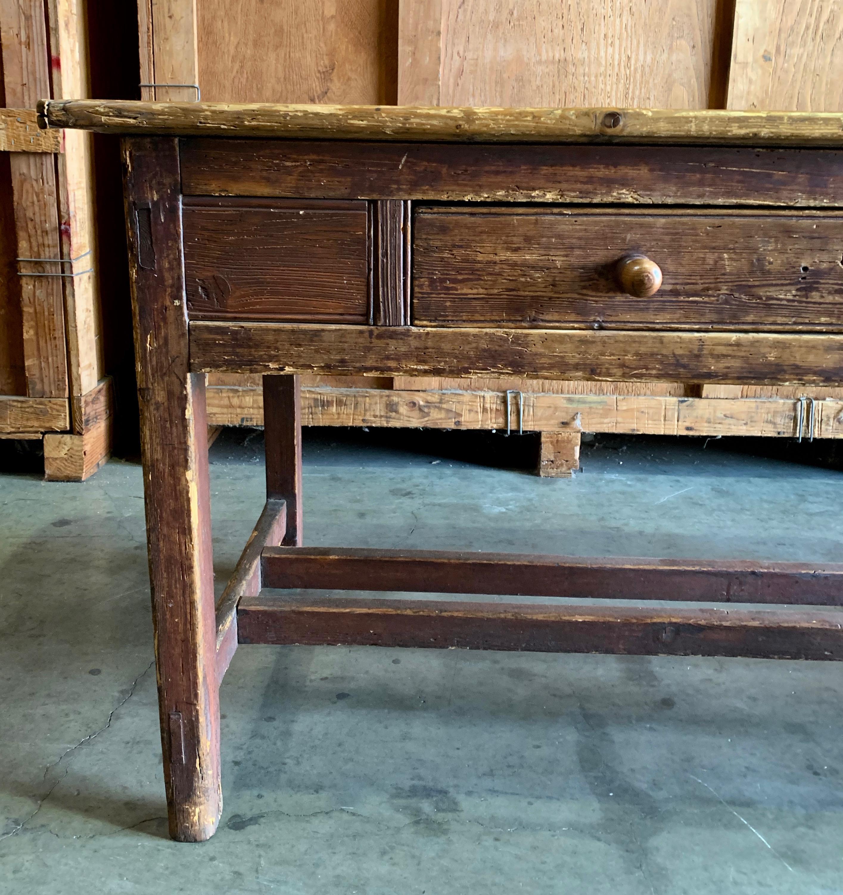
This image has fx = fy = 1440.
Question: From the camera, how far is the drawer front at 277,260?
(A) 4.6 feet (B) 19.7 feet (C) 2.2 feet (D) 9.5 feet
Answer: (A) 4.6 feet

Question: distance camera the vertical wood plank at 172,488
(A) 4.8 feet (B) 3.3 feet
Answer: (A) 4.8 feet

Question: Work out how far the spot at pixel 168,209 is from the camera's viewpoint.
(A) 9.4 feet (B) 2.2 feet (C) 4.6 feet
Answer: (C) 4.6 feet

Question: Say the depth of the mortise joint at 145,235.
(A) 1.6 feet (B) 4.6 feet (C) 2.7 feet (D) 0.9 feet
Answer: (B) 4.6 feet

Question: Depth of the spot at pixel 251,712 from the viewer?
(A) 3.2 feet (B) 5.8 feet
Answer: (B) 5.8 feet

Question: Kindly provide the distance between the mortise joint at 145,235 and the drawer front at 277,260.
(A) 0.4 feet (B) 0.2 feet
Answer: (A) 0.4 feet

